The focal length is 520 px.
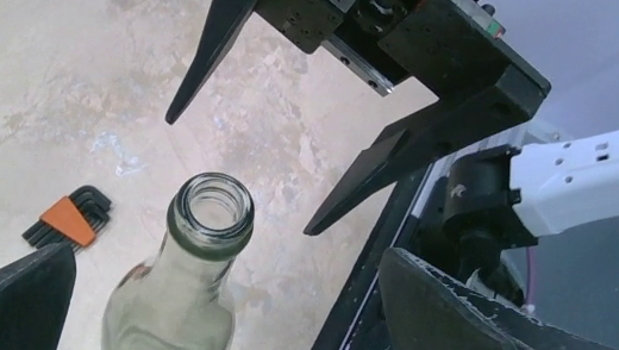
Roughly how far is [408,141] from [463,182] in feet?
0.81

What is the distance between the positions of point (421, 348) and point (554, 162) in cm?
35.4

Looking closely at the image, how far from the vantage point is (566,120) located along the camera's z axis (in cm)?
73.1

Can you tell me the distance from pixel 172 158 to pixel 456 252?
0.966ft

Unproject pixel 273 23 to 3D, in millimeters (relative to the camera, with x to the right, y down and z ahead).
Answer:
(-20, -83, 279)

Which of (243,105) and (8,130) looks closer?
(8,130)

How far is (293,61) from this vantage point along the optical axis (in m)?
0.66

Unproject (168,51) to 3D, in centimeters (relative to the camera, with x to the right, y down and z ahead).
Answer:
(-16.9, -14.7, 59.6)

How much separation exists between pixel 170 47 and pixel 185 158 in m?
0.16

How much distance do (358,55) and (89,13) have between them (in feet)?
1.44

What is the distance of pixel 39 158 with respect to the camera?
47.5 centimetres

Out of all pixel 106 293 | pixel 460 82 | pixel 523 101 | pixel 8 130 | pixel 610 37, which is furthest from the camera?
pixel 610 37

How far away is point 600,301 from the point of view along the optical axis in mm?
607

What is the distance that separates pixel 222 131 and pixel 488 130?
38.3cm

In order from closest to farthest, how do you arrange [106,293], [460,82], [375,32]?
1. [460,82]
2. [375,32]
3. [106,293]

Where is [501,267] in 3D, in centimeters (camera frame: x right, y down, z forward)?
(20.6, 10.0, 58.3)

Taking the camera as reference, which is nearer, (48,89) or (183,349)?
(183,349)

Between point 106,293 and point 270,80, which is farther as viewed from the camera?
point 270,80

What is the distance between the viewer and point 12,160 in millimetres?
466

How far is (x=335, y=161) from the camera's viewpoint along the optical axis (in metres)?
0.60

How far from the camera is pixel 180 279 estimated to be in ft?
0.69

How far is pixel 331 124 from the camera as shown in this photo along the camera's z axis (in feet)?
2.04

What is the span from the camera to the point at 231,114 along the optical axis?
22.84 inches
